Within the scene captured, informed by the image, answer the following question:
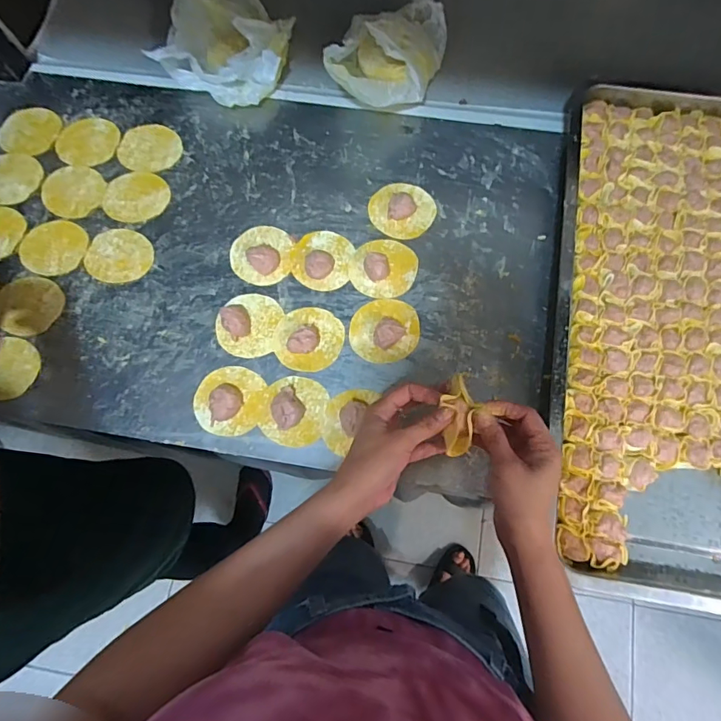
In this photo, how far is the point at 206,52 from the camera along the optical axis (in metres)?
0.67

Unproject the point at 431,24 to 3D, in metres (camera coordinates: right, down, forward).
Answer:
(0.095, -0.441, 0.600)

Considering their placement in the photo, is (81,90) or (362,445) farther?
(81,90)

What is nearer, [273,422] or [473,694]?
[473,694]

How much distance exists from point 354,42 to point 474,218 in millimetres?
280

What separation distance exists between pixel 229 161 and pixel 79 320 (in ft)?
0.90

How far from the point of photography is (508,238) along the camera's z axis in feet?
1.85

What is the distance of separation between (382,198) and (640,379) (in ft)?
1.22

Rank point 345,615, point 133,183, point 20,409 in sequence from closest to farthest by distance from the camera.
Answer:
point 345,615 < point 20,409 < point 133,183

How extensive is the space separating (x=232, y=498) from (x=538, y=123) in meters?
1.11

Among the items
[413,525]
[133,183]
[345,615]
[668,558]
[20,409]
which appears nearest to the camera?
[345,615]

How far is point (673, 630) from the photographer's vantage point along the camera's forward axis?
1.10m

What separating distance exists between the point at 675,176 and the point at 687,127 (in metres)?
0.08

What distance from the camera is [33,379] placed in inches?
22.49

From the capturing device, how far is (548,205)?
1.870 feet

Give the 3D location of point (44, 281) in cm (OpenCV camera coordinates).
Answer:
(-38.8, -9.9, 60.0)

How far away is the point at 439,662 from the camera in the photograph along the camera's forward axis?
0.994 ft

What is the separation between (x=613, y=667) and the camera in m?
1.08

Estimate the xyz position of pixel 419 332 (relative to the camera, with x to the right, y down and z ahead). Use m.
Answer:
(0.071, -0.033, 0.545)

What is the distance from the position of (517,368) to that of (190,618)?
15.34 inches

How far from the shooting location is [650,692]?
1.07m

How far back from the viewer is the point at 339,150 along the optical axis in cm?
62.0
